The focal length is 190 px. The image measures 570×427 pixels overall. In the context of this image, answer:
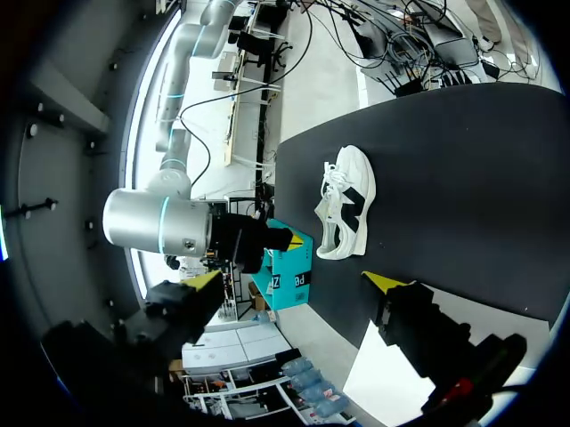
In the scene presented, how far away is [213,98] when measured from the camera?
288.7cm

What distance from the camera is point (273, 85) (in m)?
2.75

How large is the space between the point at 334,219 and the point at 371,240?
0.390 feet

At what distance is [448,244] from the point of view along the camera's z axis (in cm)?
25.2

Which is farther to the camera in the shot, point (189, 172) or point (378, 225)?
point (189, 172)

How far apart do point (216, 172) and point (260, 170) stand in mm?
840

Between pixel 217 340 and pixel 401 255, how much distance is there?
344.2 cm

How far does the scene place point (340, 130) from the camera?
0.52m

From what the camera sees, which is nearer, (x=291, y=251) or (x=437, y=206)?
(x=437, y=206)

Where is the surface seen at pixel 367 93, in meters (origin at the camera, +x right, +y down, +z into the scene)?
(0.637, -0.943, 1.226)

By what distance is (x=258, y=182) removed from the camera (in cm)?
351.6

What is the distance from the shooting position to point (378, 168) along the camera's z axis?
40.7 cm

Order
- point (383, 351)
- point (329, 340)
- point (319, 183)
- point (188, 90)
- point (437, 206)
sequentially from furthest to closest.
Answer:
point (188, 90), point (329, 340), point (319, 183), point (437, 206), point (383, 351)

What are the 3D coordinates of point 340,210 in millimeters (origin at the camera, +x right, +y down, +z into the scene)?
(116, 3, 415)

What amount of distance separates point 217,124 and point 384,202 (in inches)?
133.61

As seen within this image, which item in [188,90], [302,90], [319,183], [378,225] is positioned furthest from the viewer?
[188,90]

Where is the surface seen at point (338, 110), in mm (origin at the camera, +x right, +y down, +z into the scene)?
(475, -945, 1581)

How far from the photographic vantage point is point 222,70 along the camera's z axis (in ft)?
8.78

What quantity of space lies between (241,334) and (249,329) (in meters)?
0.19

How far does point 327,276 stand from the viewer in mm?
601

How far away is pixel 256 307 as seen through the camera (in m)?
3.25

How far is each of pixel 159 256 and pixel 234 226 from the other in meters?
3.58

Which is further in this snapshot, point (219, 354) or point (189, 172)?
point (189, 172)
